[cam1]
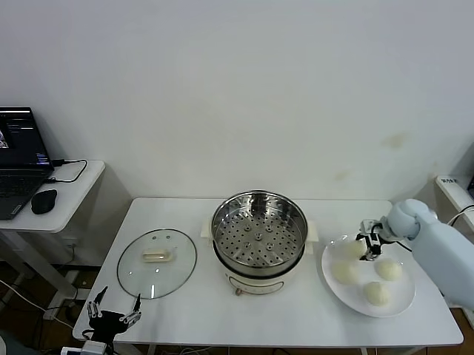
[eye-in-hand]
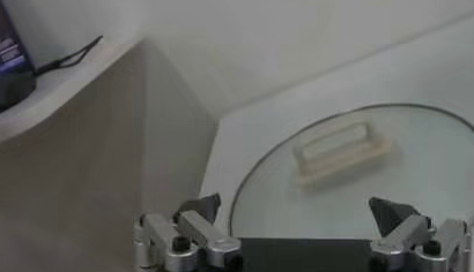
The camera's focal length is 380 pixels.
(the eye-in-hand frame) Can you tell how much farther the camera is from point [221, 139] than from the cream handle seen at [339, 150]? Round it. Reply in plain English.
9 inches.
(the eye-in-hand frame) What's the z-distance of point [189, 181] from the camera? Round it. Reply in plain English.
That's 32 inches.
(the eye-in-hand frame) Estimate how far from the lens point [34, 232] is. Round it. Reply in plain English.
That's 36 inches.
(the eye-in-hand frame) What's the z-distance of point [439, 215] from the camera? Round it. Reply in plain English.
It's roughly 12 inches from the lens.
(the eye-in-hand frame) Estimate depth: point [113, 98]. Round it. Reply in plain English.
29 inches or so.
